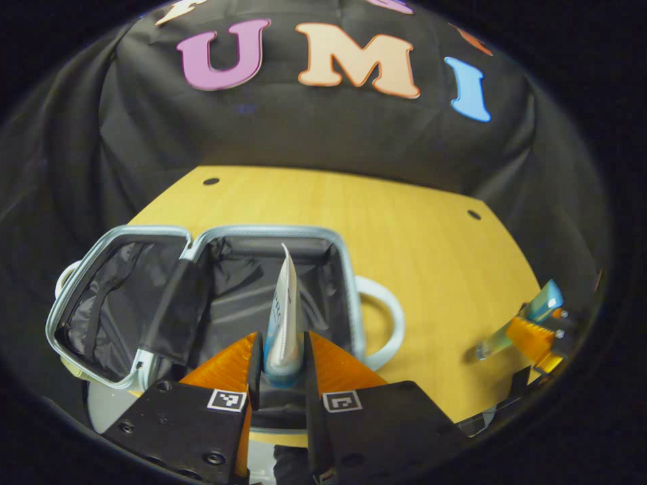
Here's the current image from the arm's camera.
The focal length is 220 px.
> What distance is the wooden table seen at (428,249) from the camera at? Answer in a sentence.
The distance from the camera to the wooden table seen at (428,249) is 16.7 inches.
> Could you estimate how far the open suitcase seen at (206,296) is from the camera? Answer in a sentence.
The camera depth at the open suitcase seen at (206,296) is 9.9 inches.
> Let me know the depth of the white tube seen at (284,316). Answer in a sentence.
The image puts the white tube seen at (284,316) at a depth of 4.4 inches.
